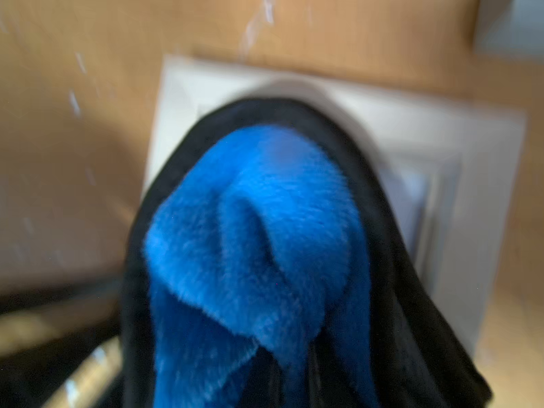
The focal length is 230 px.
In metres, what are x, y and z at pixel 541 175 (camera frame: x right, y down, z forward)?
(0.119, -0.012, 0.096)

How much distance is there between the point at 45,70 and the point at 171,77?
0.245 ft

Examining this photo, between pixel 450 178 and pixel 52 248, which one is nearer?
pixel 450 178

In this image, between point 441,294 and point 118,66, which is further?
point 118,66

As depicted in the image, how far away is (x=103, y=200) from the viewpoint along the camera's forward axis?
0.127m

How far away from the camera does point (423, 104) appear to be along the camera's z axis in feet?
0.335

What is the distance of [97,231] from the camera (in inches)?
5.04

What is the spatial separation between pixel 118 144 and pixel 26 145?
0.185 ft

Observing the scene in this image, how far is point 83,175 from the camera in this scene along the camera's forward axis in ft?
0.422

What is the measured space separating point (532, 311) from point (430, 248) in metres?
0.052

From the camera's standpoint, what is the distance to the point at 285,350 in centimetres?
6.1

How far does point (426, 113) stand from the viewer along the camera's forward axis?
4.01 inches

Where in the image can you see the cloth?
[254,230]

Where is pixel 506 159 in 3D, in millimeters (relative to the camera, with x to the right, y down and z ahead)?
(105, -18, 98)

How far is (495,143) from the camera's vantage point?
0.098 meters

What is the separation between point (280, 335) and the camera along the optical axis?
61mm

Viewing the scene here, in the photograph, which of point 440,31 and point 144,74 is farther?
point 144,74

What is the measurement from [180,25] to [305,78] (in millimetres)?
70
